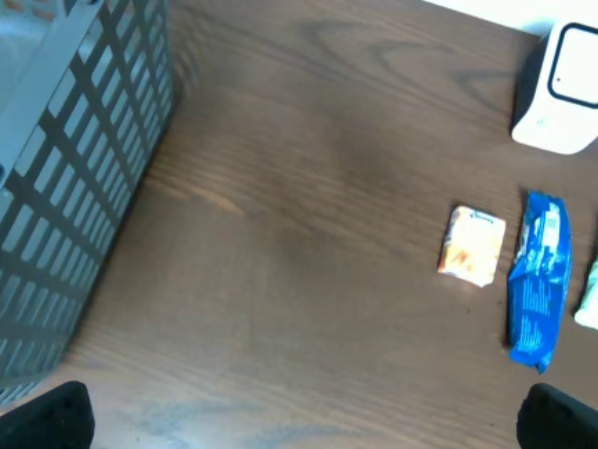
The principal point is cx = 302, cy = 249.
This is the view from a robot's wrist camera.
**Estimate the offset from the camera to the blue packet in meters, expressed along x right, y down, z forward.**
(0.255, 0.012, 0.473)

**Relative to the camera, where is the white barcode scanner? Axes are x right, y down, z forward; units are meters.**
(0.292, -0.193, 0.483)

